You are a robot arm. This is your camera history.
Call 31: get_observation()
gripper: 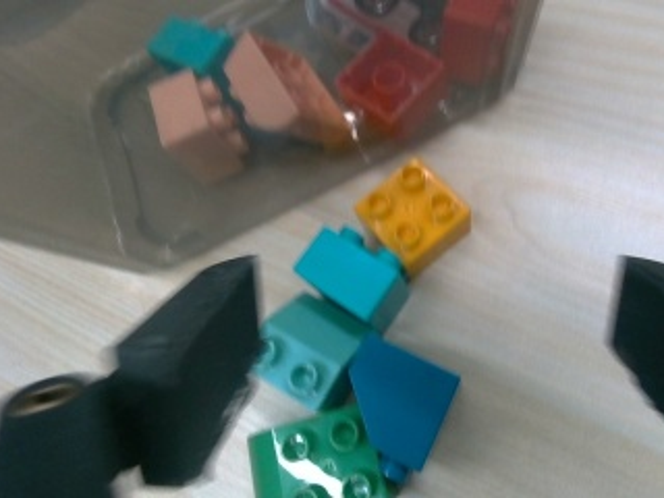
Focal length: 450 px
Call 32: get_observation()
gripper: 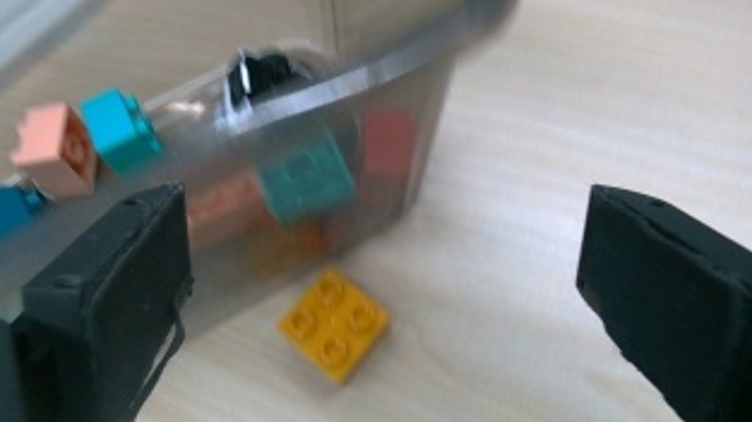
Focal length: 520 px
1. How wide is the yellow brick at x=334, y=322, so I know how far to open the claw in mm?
32
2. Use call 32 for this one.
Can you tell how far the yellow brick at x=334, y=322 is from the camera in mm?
198
